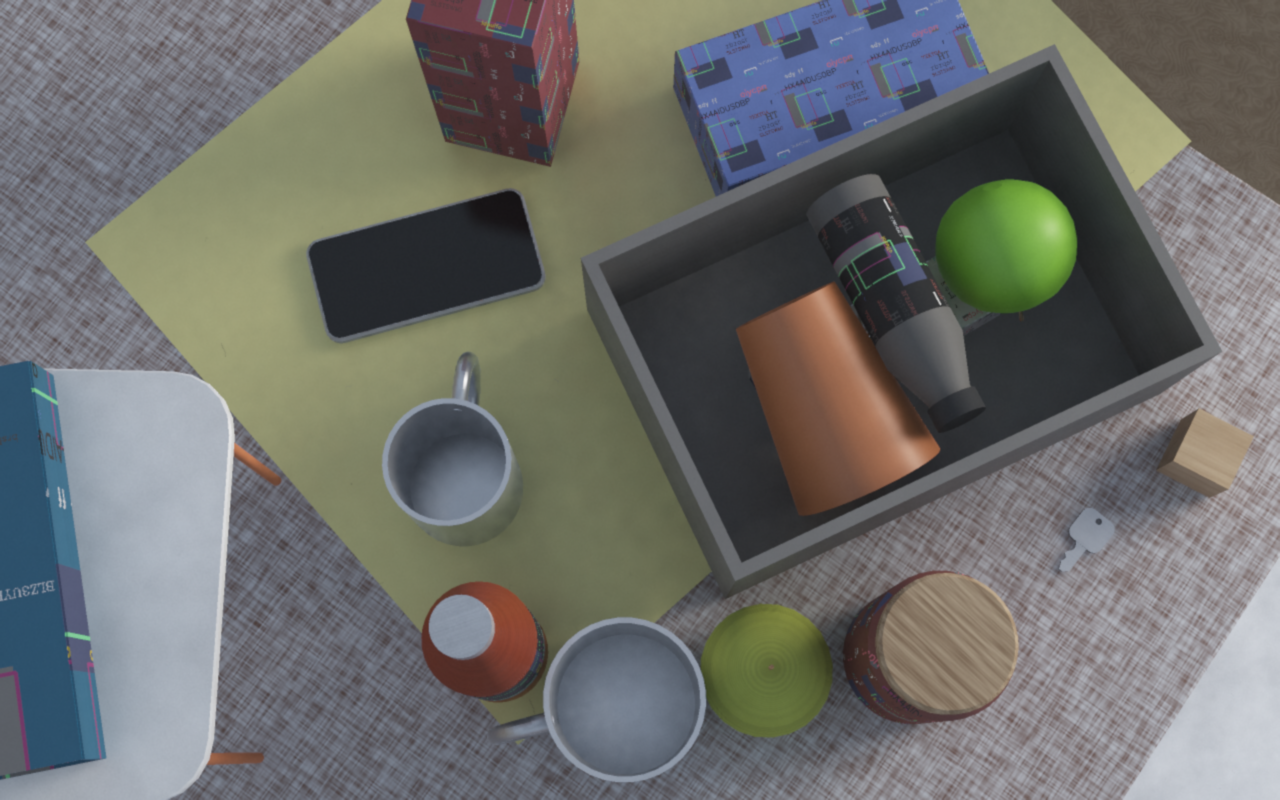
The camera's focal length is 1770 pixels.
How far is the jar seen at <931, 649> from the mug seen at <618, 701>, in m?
0.218 m.

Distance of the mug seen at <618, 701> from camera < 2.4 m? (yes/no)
Yes.

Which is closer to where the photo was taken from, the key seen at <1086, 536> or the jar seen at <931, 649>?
The jar.

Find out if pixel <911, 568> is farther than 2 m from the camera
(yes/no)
No.

